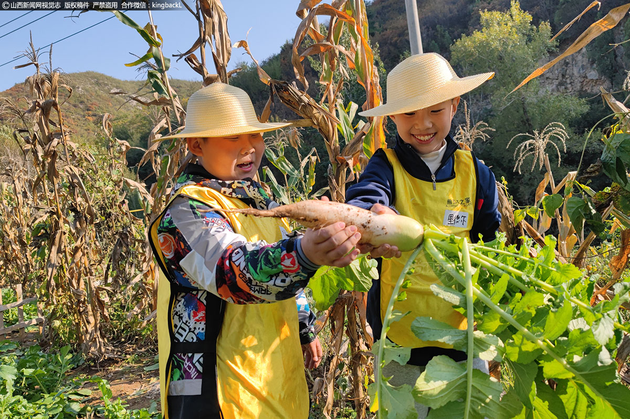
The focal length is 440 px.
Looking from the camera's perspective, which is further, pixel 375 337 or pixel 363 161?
pixel 363 161

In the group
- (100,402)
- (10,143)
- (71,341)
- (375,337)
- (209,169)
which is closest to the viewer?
(209,169)

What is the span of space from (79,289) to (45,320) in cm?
113

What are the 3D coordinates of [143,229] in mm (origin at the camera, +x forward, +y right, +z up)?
(4773, -1882, -221)

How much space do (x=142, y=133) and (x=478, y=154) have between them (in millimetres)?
19186

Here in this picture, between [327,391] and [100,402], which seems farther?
[100,402]

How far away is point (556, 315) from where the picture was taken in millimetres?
893

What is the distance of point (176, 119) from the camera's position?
9.62 ft

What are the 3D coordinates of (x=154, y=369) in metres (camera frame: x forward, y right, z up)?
(3.95, -1.45, -1.45)

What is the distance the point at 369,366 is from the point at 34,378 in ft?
9.44

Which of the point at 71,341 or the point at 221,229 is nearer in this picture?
the point at 221,229

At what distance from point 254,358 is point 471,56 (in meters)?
24.1

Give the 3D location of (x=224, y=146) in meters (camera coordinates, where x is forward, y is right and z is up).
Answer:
(1.51, -0.31, 0.22)

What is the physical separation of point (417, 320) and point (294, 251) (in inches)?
13.2

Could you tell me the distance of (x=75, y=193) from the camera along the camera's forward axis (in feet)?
13.6

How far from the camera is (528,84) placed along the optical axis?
1975 centimetres

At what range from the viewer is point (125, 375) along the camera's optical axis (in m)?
4.15

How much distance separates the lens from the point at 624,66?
19266mm

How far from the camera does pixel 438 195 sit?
168 centimetres

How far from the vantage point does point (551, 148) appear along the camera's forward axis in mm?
18672

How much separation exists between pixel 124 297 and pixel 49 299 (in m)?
0.78

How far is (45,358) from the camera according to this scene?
3977mm

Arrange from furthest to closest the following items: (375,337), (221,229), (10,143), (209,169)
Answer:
(10,143), (375,337), (209,169), (221,229)
